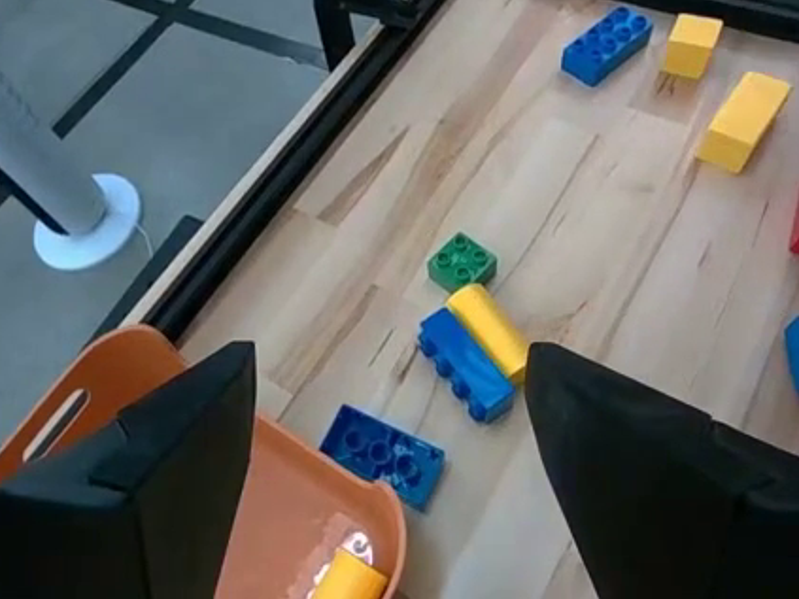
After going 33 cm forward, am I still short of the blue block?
no
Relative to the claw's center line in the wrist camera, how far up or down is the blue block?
down by 15.8 cm
